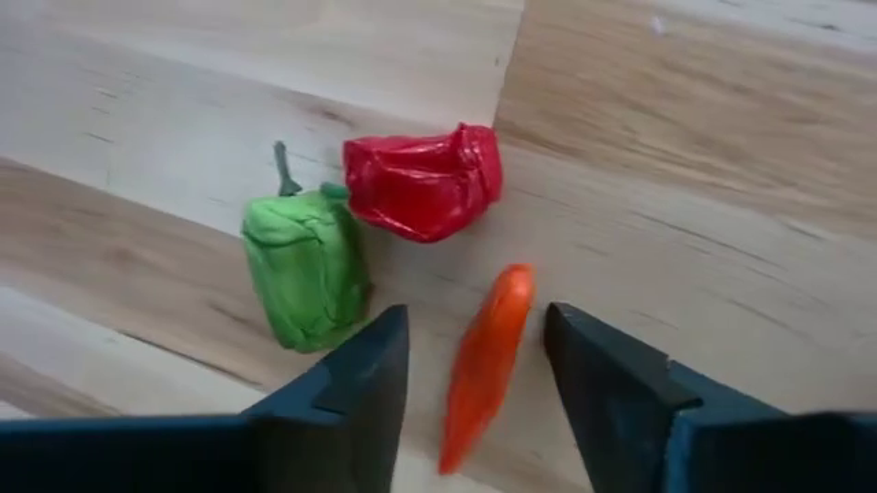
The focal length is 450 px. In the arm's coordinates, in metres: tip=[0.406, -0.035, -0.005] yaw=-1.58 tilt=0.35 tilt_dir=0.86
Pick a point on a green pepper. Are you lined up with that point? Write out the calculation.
Green pepper: at (307, 267)
Spot straight below the gripper: (488, 323)
Error right in the picture ≈ -0.039 m
Error up in the picture ≈ 0.015 m
Picture right, in the arm's axes = (cos(yaw), sin(yaw)) = (cos(-1.58), sin(-1.58)) = (-0.009, -1.000)
Picture up, in the arm's axes = (-sin(yaw), cos(yaw)) = (1.000, -0.009)
Move = error right × picture right + error up × picture up = -0.039 × (-0.009, -1.000) + 0.015 × (1.000, -0.009) = (0.015, 0.039) m
New position = tip + move = (0.406, -0.035) + (0.015, 0.039) = (0.421, 0.004) m
Length of the move = √(0.015² + 0.039²) = 0.042 m
Lined up (within 0.02 m)? 0.042 ≥ 0.02, so no
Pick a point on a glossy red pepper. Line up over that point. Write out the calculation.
Glossy red pepper: at (421, 178)
Spot straight below the gripper: (488, 323)
Error right in the picture ≈ -0.011 m
Error up in the picture ≈ 0.035 m
Picture right, in the arm's axes = (cos(yaw), sin(yaw)) = (cos(-1.58), sin(-1.58)) = (-0.009, -1.000)
Picture up, in the arm's axes = (-sin(yaw), cos(yaw)) = (1.000, -0.009)
Move = error right × picture right + error up × picture up = -0.011 × (-0.009, -1.000) + 0.035 × (1.000, -0.009) = (0.035, 0.011) m
New position = tip + move = (0.406, -0.035) + (0.035, 0.011) = (0.441, -0.024) m
Length of the move = √(0.035² + 0.011²) = 0.037 m
Already lined up (within 0.02 m)? 0.037 ≥ 0.02, so no
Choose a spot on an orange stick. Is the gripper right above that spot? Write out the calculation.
Orange stick: at (478, 359)
Spot straight below the gripper: (488, 323)
Error right in the picture ≈ -0.002 m
Error up in the picture ≈ -0.008 m
Picture right, in the arm's axes = (cos(yaw), sin(yaw)) = (cos(-1.58), sin(-1.58)) = (-0.009, -1.000)
Picture up, in the arm's axes = (-sin(yaw), cos(yaw)) = (1.000, -0.009)
Move = error right × picture right + error up × picture up = -0.002 × (-0.009, -1.000) + (-0.008) × (1.000, -0.009) = (-0.008, 0.002) m
New position = tip + move = (0.406, -0.035) + (-0.008, 0.002) = (0.398, -0.033) m
Length of the move = √((-0.008)² + 0.002²) = 0.008 m
Lined up (within 0.02 m)? 0.008 < 0.02, so yes
